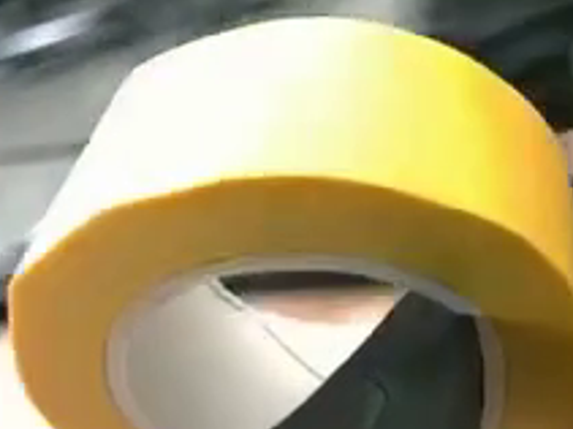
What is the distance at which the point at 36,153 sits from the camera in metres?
3.708

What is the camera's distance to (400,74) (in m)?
0.093

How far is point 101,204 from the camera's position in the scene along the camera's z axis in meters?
0.087

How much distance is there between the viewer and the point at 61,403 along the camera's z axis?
104 millimetres

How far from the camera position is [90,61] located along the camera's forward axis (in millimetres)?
4381

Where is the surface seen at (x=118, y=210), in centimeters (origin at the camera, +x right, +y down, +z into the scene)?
(-1.5, -0.1, 8.5)

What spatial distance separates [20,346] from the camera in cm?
9.8

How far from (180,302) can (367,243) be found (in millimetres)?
37

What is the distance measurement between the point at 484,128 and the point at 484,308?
0.019 m

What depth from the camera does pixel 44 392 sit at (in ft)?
0.337

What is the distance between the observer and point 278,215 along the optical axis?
8.3 centimetres

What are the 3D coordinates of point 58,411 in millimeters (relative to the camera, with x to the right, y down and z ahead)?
(-24, 21, 104)

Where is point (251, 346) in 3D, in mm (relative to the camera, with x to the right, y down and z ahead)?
(-4, 17, 122)

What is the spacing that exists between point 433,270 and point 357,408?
0.063 ft

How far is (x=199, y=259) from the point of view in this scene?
87 mm
